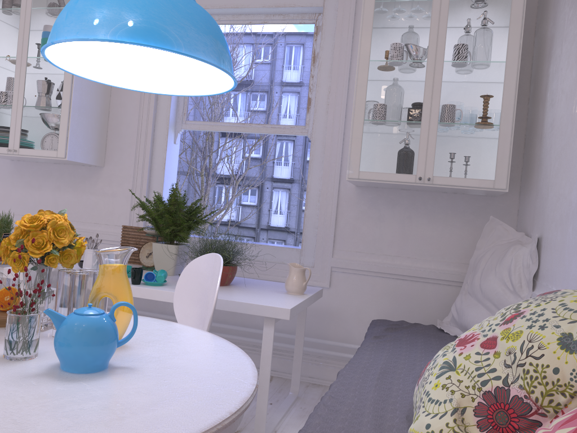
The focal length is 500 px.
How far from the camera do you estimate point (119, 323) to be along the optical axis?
1.32m

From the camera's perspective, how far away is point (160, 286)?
2402 mm

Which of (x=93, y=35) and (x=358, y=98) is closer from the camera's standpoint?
(x=93, y=35)

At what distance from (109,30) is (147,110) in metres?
2.30

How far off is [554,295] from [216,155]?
6118mm

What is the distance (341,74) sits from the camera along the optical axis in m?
3.13

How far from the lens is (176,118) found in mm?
3566

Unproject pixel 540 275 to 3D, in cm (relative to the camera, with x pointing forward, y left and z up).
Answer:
(222, -112, -26)

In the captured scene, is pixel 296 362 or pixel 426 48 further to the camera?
pixel 296 362

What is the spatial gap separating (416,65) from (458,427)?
206 centimetres

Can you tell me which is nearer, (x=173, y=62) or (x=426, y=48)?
(x=173, y=62)

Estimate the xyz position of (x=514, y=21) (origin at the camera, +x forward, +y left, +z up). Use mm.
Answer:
(2509, -1136, 981)

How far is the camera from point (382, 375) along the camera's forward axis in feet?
5.79

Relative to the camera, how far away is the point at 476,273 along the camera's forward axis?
2.60 meters

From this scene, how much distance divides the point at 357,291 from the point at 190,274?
132 cm

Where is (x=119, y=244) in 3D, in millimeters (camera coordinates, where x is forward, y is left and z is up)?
(3507, 1184, -196)

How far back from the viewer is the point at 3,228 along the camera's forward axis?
10.4ft

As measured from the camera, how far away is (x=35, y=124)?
10.7 feet

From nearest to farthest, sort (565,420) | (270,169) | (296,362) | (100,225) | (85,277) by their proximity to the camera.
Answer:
1. (565,420)
2. (85,277)
3. (296,362)
4. (100,225)
5. (270,169)

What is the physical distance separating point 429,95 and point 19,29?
8.75 feet

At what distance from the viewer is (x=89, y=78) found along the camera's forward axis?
1.67 metres

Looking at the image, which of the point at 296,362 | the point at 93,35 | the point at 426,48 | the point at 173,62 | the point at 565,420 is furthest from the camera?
the point at 296,362

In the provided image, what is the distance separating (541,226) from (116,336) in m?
1.93
